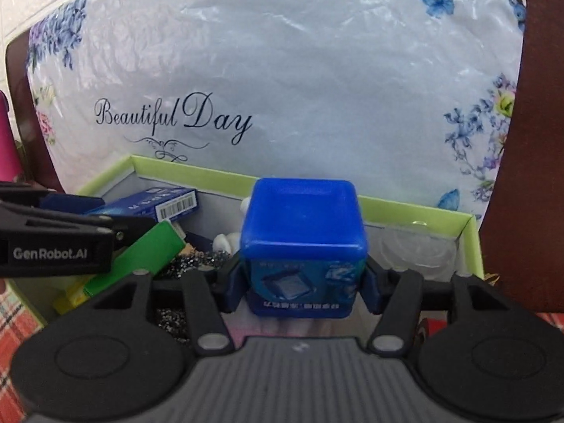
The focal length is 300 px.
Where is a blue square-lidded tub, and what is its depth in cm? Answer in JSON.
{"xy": [304, 246], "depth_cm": 10.4}
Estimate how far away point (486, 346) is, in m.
0.047
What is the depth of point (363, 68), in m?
0.146
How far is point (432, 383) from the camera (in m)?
0.041
